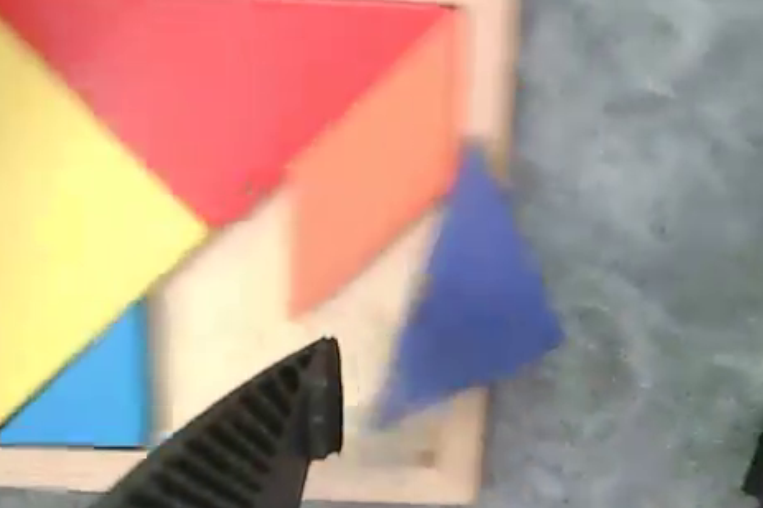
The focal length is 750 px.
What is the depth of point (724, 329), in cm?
18.3
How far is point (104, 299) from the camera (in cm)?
17.2
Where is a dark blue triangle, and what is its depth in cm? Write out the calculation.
Position in the image: (468, 289)
Edges: (424, 285), (562, 333)
Size in pixels = √((562 − 424)² + (333 − 285)²) = 146 px
Real size ≈ 3.5 cm
Distance = focal length × real size / size in pixels = 750 × 3.5 / 146 = 18.0 cm
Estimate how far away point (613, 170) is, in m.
0.174
